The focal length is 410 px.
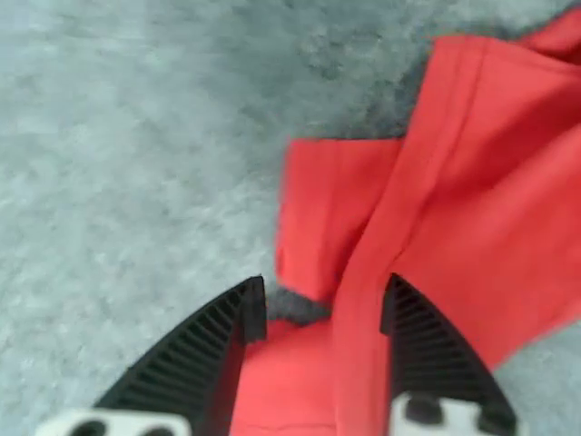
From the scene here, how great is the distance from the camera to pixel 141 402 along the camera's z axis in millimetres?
81

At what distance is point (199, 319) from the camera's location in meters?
0.109

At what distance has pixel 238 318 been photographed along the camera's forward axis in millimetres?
115

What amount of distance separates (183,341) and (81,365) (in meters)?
0.148

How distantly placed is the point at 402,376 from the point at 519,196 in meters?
0.097

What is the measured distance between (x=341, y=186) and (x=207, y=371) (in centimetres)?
9.8

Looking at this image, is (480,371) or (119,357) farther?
(119,357)

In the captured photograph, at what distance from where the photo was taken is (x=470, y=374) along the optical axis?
0.085 metres

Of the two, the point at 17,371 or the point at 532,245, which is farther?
the point at 17,371

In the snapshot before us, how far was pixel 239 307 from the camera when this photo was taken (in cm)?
11.7

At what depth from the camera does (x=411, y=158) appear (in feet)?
0.529

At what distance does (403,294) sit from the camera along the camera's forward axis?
11.8cm

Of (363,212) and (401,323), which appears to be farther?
(363,212)

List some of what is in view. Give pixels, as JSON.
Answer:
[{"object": "red cloth", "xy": [490, 183]}]

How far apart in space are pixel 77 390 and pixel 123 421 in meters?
0.180

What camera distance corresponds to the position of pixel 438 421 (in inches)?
2.86

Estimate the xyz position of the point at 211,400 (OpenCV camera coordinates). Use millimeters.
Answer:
(-14, 38, 84)

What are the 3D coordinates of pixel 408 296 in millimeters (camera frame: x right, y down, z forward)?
(35, 23, 114)
